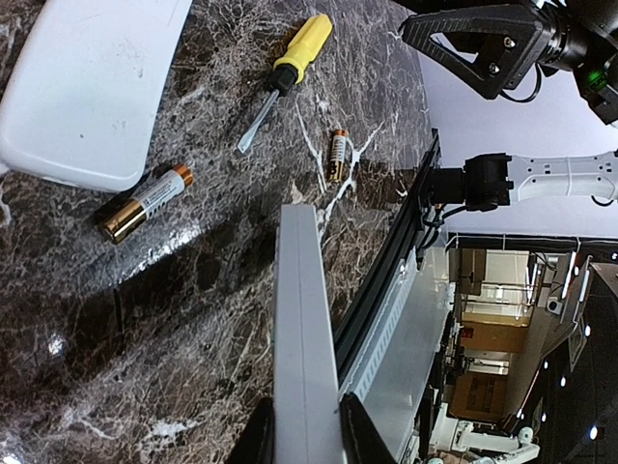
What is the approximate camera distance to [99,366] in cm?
10.3

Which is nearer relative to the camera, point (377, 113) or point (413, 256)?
point (377, 113)

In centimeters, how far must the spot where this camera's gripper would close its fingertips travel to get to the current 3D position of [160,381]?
7.4

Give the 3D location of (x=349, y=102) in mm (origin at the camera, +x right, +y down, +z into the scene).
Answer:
(43, -116, 279)

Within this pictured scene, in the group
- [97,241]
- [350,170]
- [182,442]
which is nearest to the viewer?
[97,241]

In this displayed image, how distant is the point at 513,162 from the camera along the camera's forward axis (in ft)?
1.416

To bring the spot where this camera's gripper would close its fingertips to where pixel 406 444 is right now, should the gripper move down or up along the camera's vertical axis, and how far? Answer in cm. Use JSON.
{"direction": "down", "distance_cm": 40.8}

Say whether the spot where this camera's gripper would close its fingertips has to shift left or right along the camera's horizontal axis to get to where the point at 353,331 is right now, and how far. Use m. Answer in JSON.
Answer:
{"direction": "right", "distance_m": 0.048}

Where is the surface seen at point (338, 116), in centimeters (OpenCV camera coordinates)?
(3.1, -9.6, 26.0)

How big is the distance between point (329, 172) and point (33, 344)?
0.218 meters

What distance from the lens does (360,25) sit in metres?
0.305

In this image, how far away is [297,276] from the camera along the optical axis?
13.4 centimetres

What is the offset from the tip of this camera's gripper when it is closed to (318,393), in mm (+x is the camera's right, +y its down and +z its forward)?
(3, -8, -4)

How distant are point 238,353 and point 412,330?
1.337ft

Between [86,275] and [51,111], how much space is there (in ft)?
0.190

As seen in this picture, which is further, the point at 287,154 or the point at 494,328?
the point at 494,328

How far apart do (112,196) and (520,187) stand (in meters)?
0.508

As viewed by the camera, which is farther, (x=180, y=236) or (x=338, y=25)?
(x=338, y=25)

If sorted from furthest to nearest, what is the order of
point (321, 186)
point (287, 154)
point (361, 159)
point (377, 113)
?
point (377, 113)
point (361, 159)
point (321, 186)
point (287, 154)

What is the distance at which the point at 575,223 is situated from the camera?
610mm

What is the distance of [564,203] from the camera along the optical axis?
2.000ft

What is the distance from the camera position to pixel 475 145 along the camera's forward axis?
0.674 meters

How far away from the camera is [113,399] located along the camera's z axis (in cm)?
10.6

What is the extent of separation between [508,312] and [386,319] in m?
5.236

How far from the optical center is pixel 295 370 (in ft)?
0.315

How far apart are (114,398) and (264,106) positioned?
0.508 feet

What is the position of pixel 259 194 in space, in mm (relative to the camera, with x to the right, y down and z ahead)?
(-23, -21, 182)
